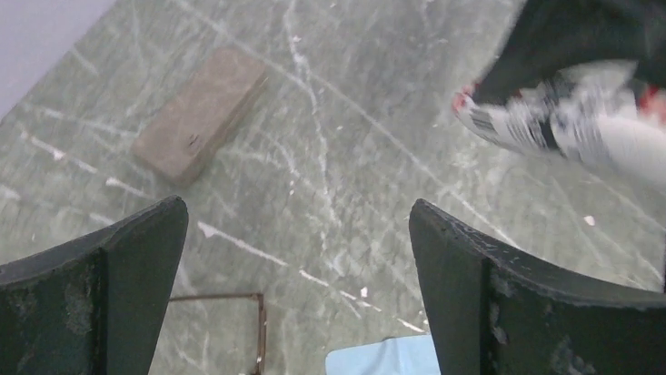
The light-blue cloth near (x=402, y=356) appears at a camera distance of 342 millimeters.
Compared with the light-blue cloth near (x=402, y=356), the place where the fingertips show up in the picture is higher.
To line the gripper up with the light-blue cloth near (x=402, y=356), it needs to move 85 millimeters to the right.
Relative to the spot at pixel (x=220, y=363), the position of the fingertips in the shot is higher.
